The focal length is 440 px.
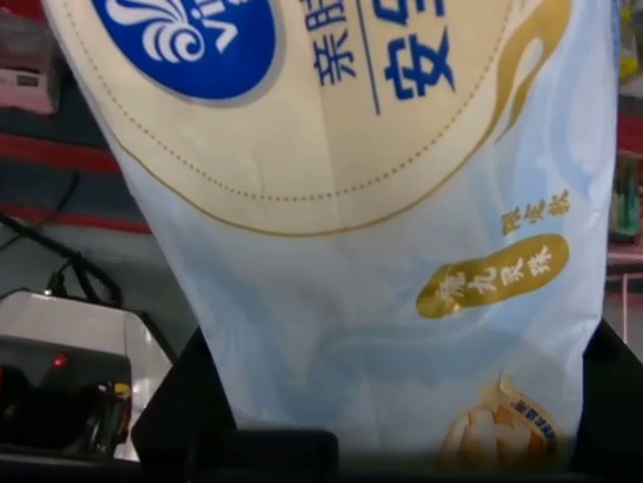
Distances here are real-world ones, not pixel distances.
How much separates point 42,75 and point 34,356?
21.26 inches

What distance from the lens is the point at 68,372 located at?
2.963 ft

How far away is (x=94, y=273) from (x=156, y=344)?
339mm

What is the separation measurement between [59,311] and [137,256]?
0.235 metres

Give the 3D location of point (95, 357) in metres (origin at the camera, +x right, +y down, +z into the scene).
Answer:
(-0.452, 0.234, 0.915)

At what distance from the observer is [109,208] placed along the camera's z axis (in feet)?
3.587

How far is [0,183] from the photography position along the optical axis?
1.070 metres

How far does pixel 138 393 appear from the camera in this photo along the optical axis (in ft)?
2.983

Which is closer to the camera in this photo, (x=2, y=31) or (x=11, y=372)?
(x=2, y=31)

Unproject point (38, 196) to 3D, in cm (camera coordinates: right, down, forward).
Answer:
(-66.6, -10.6, 108.2)

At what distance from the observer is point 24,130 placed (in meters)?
0.705

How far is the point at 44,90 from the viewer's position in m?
0.681

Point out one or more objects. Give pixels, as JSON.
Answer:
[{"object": "white pack", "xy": [370, 201]}]

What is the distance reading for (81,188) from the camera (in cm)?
108.6

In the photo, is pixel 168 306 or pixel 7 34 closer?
pixel 7 34

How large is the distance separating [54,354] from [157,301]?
283 mm

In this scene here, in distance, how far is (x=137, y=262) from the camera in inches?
45.59

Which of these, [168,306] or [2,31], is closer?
[2,31]
